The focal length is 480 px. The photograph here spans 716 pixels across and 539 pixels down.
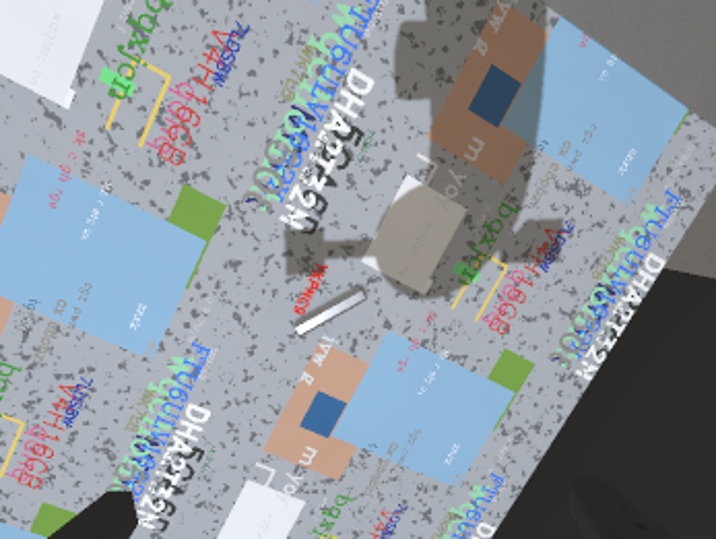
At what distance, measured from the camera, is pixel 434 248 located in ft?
0.97

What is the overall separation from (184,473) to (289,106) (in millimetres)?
236

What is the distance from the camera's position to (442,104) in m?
0.28

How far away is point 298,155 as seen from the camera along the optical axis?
28.3 centimetres

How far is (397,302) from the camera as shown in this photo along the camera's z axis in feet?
0.98

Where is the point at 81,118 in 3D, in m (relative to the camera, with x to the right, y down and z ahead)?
(-0.146, -0.078, 0.271)

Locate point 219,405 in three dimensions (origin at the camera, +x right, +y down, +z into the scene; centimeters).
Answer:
(-8.7, 8.7, 30.0)

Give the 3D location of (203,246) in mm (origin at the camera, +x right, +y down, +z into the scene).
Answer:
(-89, -12, 285)

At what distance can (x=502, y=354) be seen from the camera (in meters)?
0.31

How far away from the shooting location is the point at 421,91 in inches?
11.14

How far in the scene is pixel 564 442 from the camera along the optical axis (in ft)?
2.53

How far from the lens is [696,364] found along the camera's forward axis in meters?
0.62

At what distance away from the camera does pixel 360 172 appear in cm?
28.7
